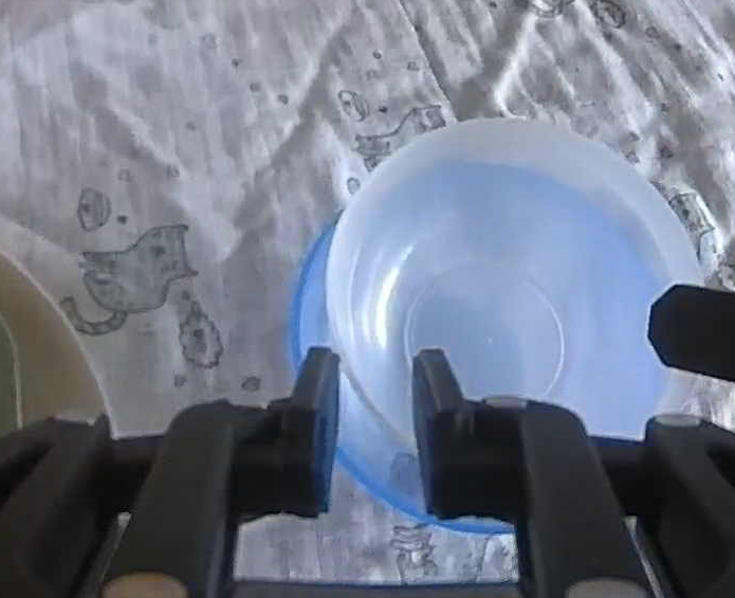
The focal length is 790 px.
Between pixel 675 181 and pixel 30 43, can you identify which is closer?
pixel 30 43

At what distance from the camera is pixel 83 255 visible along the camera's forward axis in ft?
0.79

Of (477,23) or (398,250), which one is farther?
(477,23)

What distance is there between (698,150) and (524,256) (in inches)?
5.87

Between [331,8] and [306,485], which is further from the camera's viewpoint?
[331,8]

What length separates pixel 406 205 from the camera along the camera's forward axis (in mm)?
178

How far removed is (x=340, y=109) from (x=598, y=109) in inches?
4.00

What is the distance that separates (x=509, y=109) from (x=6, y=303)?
0.19 meters

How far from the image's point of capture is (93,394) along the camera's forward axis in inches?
8.01

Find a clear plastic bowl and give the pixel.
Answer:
(504,283)

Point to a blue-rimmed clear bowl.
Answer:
(314,283)

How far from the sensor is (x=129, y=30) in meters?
0.28

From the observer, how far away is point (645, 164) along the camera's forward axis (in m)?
0.29

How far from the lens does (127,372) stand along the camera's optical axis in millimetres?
228

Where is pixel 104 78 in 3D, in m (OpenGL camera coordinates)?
(-0.096, 0.078, -0.266)

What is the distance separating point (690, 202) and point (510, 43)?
0.10 meters

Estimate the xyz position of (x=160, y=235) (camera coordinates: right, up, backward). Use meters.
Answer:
(-0.067, 0.019, -0.246)

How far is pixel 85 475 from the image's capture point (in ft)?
0.28

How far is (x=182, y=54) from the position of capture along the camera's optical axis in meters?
0.28
